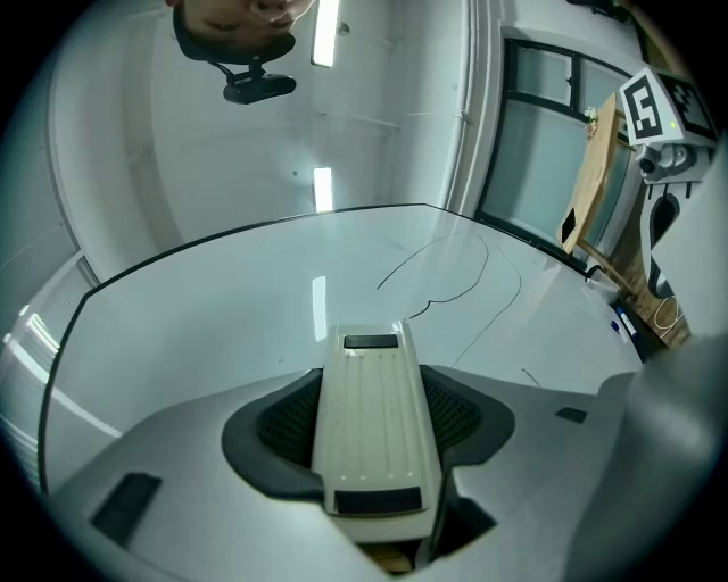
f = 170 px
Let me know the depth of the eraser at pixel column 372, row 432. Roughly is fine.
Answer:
approximately 6 cm
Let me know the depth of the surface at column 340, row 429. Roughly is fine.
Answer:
approximately 6 cm
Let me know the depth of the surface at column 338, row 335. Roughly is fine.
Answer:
approximately 10 cm
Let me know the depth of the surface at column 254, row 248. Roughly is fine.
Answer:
approximately 25 cm
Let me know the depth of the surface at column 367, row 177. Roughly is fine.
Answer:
approximately 227 cm
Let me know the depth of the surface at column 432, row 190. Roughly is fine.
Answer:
approximately 198 cm
